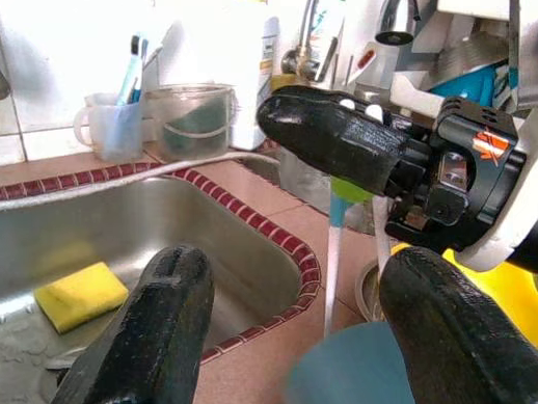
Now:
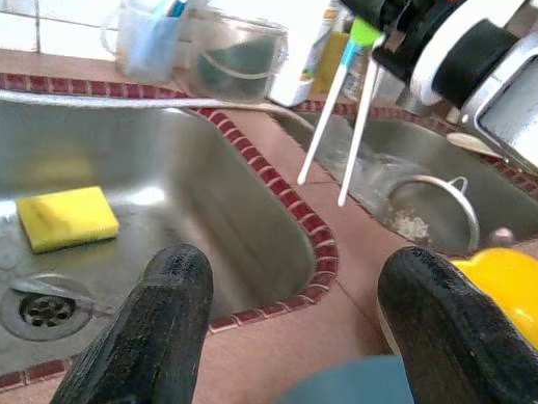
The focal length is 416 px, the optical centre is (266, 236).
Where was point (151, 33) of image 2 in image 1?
[117, 121]
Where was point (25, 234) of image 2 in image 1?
[48, 319]
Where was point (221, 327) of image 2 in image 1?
[230, 347]
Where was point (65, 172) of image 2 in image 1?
[71, 257]
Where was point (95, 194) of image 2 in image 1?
[100, 269]
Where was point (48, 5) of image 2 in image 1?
[27, 121]
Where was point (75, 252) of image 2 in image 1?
[94, 324]
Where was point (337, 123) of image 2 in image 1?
hidden
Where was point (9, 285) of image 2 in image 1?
[44, 366]
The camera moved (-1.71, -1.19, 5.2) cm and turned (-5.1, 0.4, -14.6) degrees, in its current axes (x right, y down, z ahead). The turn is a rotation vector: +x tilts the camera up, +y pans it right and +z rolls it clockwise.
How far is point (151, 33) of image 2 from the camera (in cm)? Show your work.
Match in image 1: (117, 121)
Lens distortion: small
With the camera's turn undone = (117, 121) rotated by (5.1, -0.4, 14.6) degrees = (149, 44)
Shift in y = 44 - 33 = 11 px
Pixels from centre = 44 - 236 = -192 px
Depth = (focal length · move down - pixels from centre · move ahead) / shift = (416 · (-1.19) - (-192) · 5.2) / 11 = (-495.04 - (-998.4)) / 11 = 503.36 / 11 = 45.8 cm
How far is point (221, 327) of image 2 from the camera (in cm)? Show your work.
Match in image 1: (230, 347)
Lens distortion: small
With the camera's turn undone = (230, 347) rotated by (5.1, -0.4, 14.6) degrees = (206, 296)
Shift in y = 296 - 327 = -31 px
Pixels from centre = 296 - 236 = 60 px
Depth = (focal length · move down - pixels from centre · move ahead) / shift = (416 · (-1.19) - 60 · 5.2) / (-31) = (-495.04 - 312) / (-31) = -807.04 / (-31) = 26.0 cm
